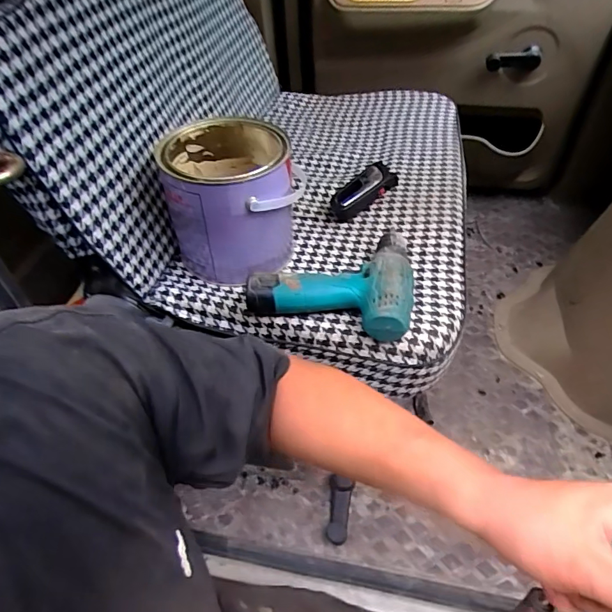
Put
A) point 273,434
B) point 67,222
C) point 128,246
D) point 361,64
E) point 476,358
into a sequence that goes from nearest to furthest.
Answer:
1. point 273,434
2. point 67,222
3. point 128,246
4. point 476,358
5. point 361,64

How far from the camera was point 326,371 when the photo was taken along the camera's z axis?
0.446 metres

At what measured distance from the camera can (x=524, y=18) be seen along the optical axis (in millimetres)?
929

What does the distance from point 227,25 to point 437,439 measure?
0.728 meters

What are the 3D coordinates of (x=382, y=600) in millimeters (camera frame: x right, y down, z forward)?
(104, 402, 624)

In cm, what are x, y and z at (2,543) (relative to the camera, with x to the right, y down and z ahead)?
(-12.8, 10.0, 19.3)

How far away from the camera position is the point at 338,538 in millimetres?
663

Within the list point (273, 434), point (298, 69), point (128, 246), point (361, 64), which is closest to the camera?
point (273, 434)

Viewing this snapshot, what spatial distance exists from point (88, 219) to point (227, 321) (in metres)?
0.190

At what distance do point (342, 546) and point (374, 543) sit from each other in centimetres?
4.7

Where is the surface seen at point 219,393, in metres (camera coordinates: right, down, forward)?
(-0.066, 0.067, 0.350)

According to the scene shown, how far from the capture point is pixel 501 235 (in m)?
1.168

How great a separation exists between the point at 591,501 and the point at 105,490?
0.292 metres

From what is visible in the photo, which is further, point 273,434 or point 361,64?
point 361,64

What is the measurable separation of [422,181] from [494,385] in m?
0.400

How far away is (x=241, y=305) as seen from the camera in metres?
0.566

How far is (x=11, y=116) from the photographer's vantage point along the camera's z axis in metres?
0.413

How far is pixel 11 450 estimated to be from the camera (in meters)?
0.217

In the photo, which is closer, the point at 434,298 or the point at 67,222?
the point at 67,222

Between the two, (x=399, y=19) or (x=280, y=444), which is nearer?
(x=280, y=444)

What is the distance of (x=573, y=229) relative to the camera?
45.19 inches

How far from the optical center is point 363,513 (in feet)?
2.291

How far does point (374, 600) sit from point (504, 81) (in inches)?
41.76
